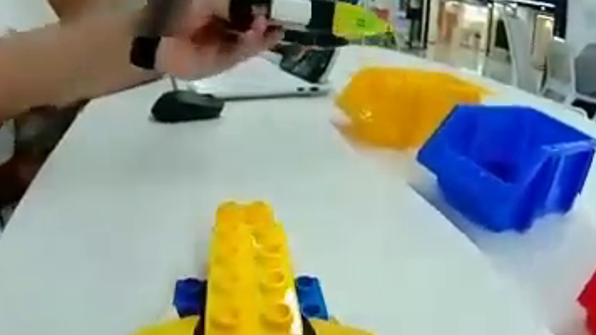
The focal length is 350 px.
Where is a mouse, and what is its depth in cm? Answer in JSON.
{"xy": [179, 106], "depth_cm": 45.8}
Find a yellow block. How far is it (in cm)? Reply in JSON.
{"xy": [253, 327], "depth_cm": 10.3}
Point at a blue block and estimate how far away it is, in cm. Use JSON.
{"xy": [308, 290], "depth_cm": 13.5}
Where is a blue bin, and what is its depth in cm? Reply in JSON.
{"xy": [509, 164], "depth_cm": 32.0}
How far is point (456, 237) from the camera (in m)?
0.236
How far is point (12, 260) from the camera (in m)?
0.198
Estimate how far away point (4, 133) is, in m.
0.460
